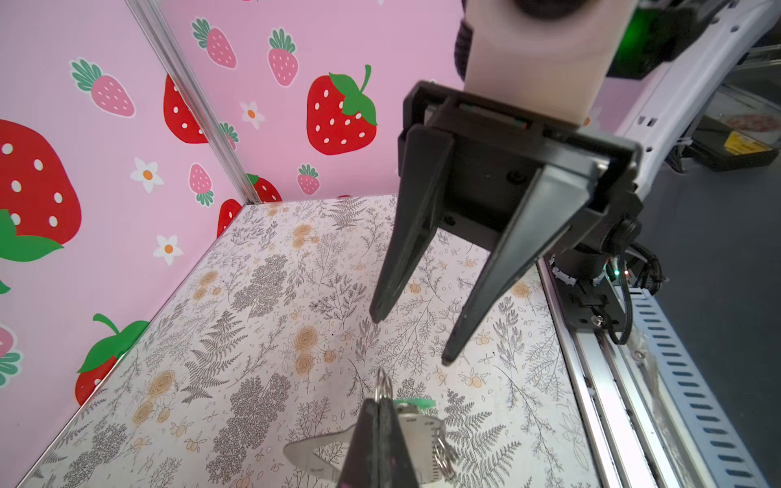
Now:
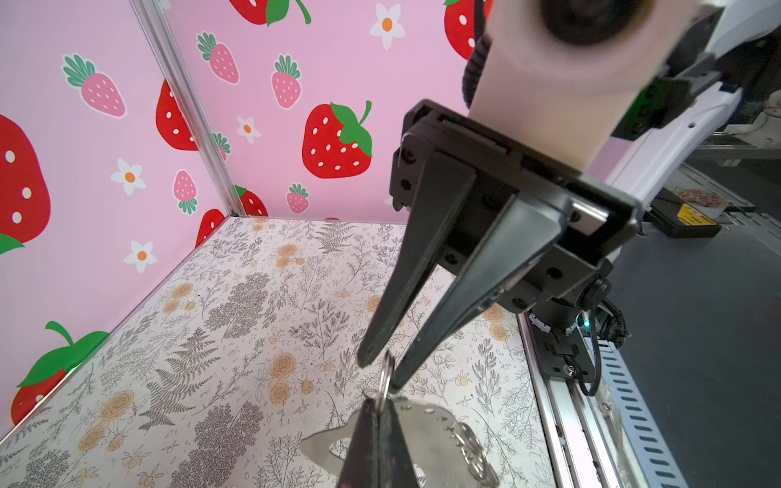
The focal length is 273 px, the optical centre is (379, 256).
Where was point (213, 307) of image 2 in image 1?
[238, 290]
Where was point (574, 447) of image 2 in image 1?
[605, 396]
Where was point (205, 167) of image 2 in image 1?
[216, 158]
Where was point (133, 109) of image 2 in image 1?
[141, 107]
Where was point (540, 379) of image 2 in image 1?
[566, 332]
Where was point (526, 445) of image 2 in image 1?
[552, 397]
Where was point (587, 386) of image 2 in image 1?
[618, 335]
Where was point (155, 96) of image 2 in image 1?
[160, 92]
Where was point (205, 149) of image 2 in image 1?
[214, 140]
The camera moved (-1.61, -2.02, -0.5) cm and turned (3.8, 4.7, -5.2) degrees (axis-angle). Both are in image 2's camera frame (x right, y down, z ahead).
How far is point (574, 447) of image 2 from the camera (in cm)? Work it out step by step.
Match in image 1: (605, 396)
Lens distortion: small, but non-square pixels can throw off triangulation
Depth ≈ 32.8 cm
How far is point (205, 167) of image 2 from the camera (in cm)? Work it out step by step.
Match in image 1: (216, 158)
Lens distortion: small
With the camera's turn undone = (216, 158) rotated by (-3.8, -4.7, 5.2) degrees = (198, 158)
Shift in y = 158 − 167 = -9 px, too small to triangulate
Depth ≈ 72.1 cm
